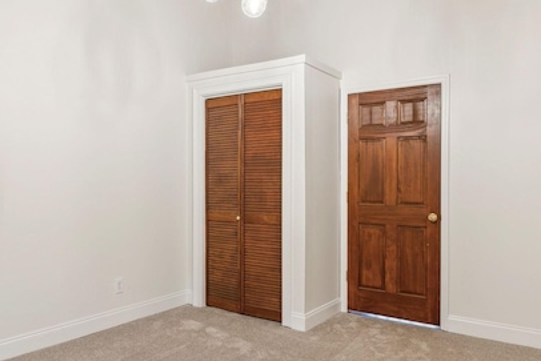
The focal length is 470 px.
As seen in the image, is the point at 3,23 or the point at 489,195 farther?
the point at 489,195

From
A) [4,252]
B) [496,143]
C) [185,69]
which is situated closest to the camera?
[4,252]

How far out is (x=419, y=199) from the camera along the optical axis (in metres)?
4.06

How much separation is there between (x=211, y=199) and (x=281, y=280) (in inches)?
42.8

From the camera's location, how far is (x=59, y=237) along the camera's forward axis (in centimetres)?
348

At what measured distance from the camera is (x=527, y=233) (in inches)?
142

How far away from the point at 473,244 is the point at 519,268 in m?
0.35

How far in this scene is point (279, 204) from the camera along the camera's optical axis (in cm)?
409

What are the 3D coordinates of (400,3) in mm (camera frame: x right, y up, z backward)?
(1097, 1506, -4185)

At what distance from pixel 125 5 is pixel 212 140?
1399mm

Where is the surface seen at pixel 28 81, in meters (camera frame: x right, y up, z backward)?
(-1.74, 0.71, -3.31)

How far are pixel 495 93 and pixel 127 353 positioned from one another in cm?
334

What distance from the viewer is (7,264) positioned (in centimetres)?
316

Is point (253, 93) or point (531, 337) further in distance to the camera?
point (253, 93)

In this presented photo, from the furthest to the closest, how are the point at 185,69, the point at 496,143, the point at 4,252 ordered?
the point at 185,69 → the point at 496,143 → the point at 4,252

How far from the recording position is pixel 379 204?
4.25 meters

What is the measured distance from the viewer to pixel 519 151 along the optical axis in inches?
143

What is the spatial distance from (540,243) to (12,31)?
4054 millimetres

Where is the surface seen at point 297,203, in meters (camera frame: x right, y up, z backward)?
(0.22, -0.19, -3.95)

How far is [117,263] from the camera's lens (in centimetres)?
393

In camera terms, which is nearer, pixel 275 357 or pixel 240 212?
pixel 275 357

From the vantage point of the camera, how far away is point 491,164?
3752 mm

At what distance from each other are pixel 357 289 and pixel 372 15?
2463 millimetres
